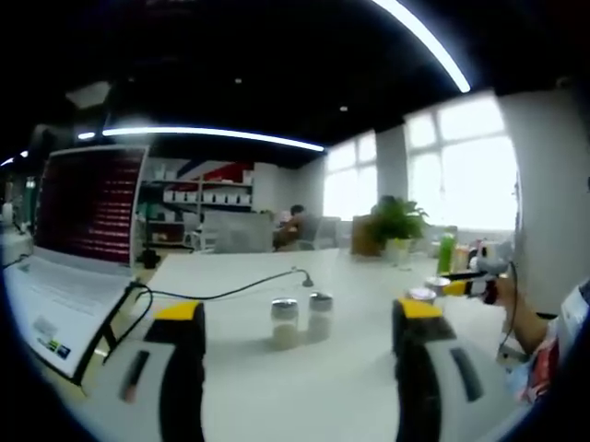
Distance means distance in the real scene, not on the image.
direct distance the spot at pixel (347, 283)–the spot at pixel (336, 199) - 3.61 m
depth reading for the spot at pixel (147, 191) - 3.21 m
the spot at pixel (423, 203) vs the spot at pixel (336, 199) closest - The spot at pixel (423, 203)
